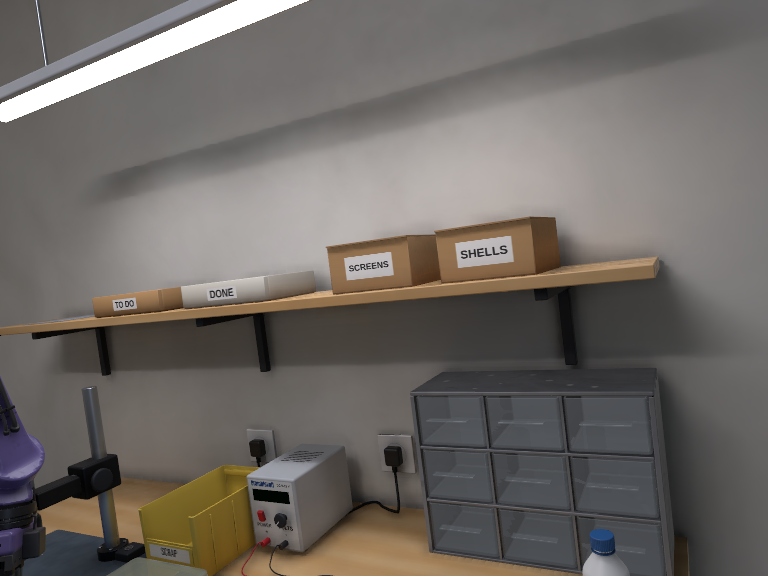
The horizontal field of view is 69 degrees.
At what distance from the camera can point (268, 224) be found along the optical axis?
133.1cm

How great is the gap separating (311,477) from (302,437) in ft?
0.790

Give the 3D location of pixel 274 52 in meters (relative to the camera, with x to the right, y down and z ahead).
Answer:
(-0.249, -0.537, 1.275)

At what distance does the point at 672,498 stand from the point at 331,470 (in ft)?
2.118

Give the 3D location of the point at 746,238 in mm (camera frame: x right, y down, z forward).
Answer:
(579, -79, 893)

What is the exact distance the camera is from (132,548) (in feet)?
3.691

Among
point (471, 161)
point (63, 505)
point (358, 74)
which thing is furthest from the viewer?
point (63, 505)

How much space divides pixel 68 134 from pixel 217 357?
819mm

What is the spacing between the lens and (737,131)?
34.84 inches

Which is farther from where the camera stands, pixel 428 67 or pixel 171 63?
pixel 171 63

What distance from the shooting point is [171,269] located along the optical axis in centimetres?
149.5

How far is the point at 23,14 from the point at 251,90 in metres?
0.922

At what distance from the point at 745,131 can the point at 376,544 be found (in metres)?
0.964

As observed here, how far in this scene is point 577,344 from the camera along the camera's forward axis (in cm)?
103.0

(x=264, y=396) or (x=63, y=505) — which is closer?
(x=264, y=396)

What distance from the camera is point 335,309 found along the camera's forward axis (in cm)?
126.7

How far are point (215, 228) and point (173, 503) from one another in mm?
647

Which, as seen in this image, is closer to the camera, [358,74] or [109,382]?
[358,74]

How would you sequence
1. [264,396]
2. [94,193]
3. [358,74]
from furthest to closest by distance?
[94,193] > [264,396] > [358,74]

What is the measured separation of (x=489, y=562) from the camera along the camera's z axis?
0.969 meters

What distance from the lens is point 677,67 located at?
0.914 metres

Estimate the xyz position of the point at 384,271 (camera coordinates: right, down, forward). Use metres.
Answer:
(0.001, -0.029, 0.981)

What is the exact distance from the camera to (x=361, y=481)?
50.39 inches
